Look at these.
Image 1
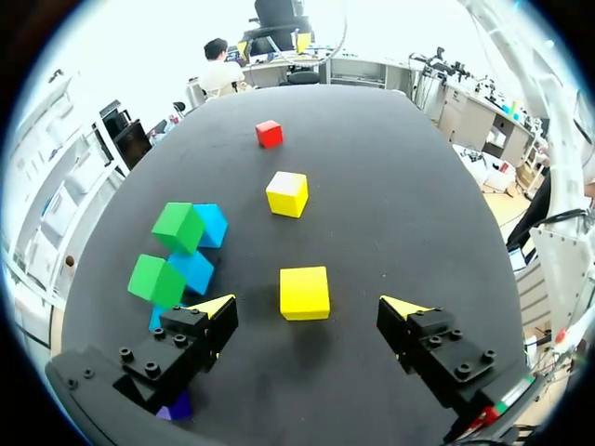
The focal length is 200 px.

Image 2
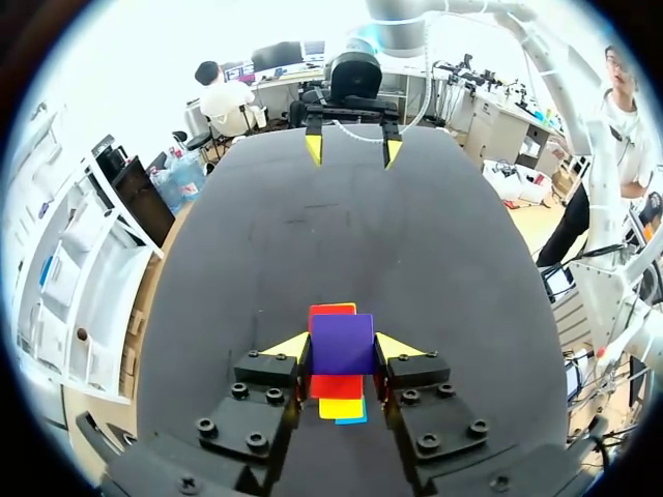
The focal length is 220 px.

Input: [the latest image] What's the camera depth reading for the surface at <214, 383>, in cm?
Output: 20.3 centimeters
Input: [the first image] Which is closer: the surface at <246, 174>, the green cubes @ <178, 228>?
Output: the green cubes @ <178, 228>
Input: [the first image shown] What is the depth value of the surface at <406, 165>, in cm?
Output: 23.7 centimeters
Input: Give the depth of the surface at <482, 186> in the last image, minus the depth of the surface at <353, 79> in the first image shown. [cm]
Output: -145.2 centimeters
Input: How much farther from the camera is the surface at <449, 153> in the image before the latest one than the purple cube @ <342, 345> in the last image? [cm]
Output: 15.8 centimeters
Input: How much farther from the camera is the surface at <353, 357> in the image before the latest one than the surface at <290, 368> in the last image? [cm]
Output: 4.1 centimeters
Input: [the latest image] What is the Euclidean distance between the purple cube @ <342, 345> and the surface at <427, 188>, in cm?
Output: 37.6 centimeters
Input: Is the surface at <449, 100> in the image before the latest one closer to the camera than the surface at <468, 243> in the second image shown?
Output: no
